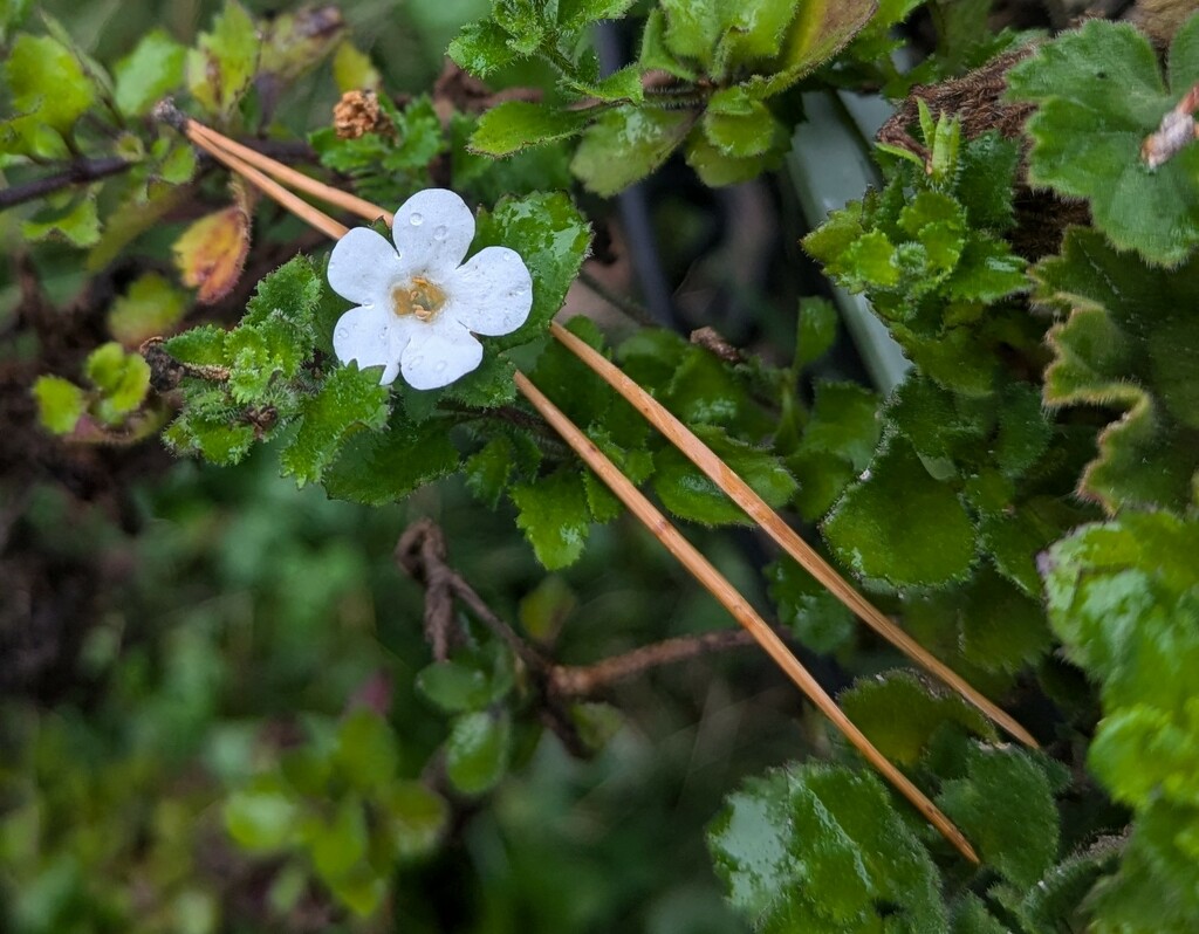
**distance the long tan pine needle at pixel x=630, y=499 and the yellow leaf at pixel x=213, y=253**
The yellow leaf at pixel x=213, y=253 lies at a distance from the long tan pine needle at pixel x=630, y=499 of about 57 millimeters.

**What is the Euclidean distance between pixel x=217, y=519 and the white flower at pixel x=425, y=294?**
The white flower at pixel x=425, y=294 lies at a distance from pixel x=217, y=519 of about 95 millimeters.

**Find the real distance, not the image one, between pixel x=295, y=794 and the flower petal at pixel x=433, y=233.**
In the real scene, pixel x=295, y=794 and the flower petal at pixel x=433, y=233 are separated by 95 millimeters, point to point.

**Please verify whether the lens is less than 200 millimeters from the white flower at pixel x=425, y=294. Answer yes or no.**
yes

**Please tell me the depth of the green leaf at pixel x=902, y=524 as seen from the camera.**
The green leaf at pixel x=902, y=524 appears at a camera distance of 119 millimeters.

